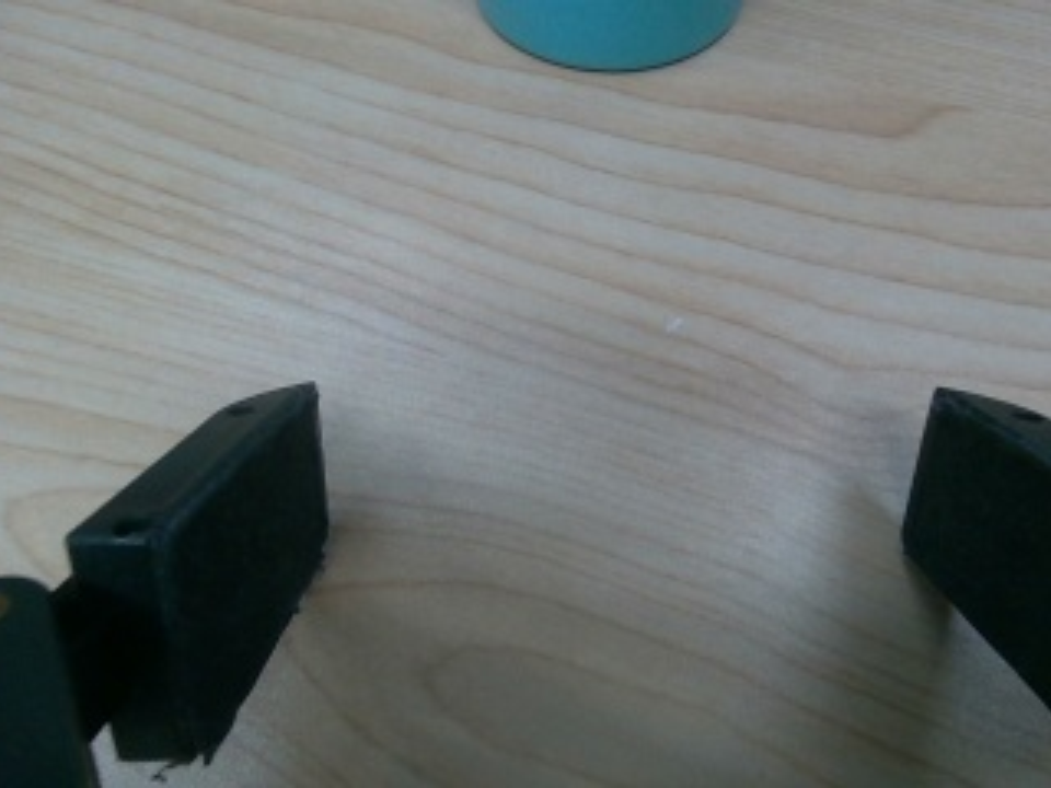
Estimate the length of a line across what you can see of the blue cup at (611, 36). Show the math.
Physical size ≈ 4.4 cm
Edges: (500, 36), (720, 36)
Size in the image = 720 − 500 = 220 px
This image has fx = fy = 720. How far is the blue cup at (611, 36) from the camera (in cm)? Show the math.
Depth = focal length × physical size / size in the image = 720 × 4.4 / 220 = 14.4 cm
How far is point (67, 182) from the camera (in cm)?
13.1
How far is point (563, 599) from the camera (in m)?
0.10
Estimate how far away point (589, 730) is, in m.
0.09
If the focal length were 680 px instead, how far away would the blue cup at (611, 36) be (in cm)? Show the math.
Depth = focal length × physical size / size in the image = 680 × 4.4 / 220 = 13.6 cm
